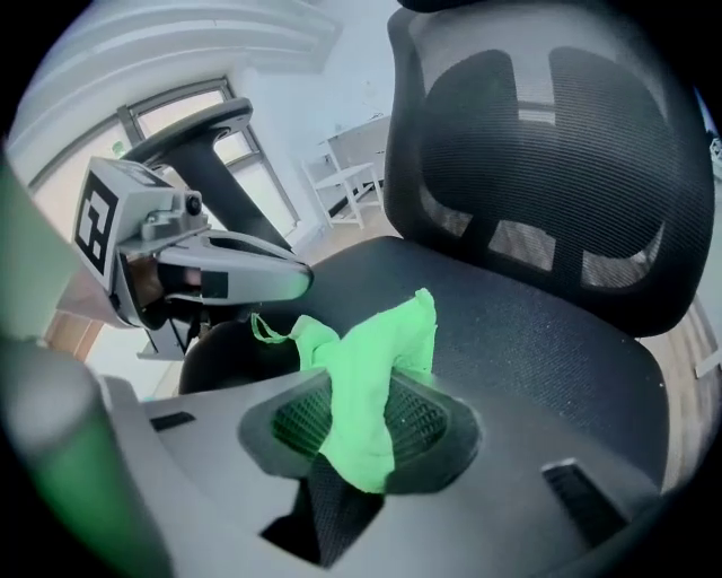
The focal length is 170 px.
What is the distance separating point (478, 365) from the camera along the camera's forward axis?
0.421 ft

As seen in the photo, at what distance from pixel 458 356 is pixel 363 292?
0.437 feet

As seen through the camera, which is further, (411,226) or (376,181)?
(376,181)

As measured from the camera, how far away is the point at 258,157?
1.220m

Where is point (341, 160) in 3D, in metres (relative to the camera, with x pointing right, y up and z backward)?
(-0.210, 1.323, -1.582)

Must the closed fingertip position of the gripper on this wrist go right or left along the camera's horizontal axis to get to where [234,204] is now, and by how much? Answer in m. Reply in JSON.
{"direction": "left", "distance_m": 0.177}

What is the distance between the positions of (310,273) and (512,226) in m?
0.259

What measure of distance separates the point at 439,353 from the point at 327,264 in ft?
0.684

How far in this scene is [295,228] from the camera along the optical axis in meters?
1.672

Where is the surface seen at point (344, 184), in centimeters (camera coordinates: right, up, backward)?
(-11.8, 72.3, -112.7)

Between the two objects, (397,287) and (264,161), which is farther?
(264,161)

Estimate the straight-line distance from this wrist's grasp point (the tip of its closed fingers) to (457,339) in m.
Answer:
0.112

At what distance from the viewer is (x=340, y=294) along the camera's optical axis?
0.230 m

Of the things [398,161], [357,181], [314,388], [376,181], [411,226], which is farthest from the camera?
[357,181]

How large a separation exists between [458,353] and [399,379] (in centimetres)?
9.5

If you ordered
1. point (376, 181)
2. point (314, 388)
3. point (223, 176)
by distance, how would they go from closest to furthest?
1. point (314, 388)
2. point (223, 176)
3. point (376, 181)

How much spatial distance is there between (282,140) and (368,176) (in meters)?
1.140

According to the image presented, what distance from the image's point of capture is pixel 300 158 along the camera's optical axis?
1229mm

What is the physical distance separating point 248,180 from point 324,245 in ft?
3.115

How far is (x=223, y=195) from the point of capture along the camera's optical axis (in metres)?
0.185

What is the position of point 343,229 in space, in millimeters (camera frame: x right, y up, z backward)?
(-154, 481, -1456)

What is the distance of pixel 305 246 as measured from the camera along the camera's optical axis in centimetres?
146.3

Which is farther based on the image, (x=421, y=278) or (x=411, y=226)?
(x=411, y=226)

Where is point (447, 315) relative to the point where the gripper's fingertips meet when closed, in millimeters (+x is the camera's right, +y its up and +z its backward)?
(100, 19, -64)

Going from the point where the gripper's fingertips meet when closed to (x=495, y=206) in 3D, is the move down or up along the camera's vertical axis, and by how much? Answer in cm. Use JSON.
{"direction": "up", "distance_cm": 15.5}

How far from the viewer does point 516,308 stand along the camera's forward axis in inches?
5.78

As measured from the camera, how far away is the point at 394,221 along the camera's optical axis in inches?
13.08
